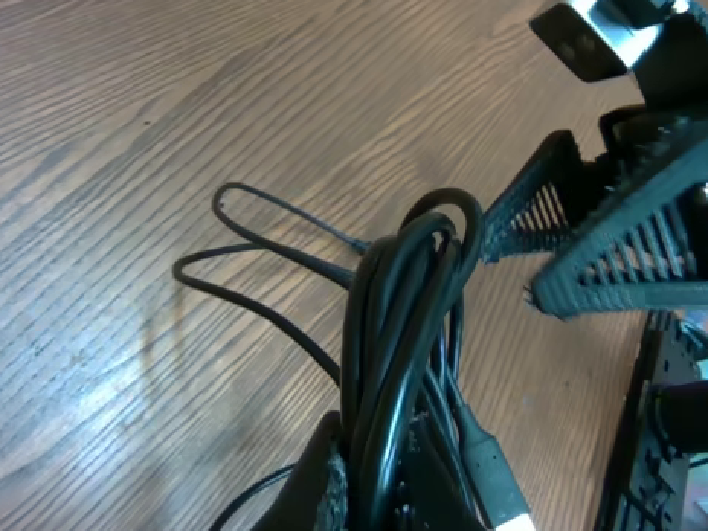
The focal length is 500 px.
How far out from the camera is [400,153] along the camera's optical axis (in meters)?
0.459

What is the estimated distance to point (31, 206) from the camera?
0.294 metres

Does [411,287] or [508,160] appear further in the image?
[508,160]

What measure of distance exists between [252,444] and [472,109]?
413 mm

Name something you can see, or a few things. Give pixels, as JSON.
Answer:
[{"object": "cords", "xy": [414, 319]}, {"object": "USB plug", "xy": [508, 507]}]

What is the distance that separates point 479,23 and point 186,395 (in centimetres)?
56.0

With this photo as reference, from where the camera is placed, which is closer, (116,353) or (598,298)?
(598,298)

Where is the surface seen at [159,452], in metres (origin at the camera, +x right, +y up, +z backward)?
(-0.107, -0.104, -0.279)

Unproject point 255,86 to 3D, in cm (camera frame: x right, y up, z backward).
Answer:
(-7.9, 14.6, -40.6)

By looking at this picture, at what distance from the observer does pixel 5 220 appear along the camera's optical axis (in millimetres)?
285

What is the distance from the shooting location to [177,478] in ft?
0.914

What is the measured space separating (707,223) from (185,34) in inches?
14.89

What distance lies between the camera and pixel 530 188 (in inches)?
9.96

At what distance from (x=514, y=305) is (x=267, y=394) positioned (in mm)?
252

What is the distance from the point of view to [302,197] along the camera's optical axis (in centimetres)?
38.8

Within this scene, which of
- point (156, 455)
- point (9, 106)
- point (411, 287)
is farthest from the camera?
point (9, 106)

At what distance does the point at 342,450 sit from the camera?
82 mm

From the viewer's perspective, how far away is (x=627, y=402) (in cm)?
48.2
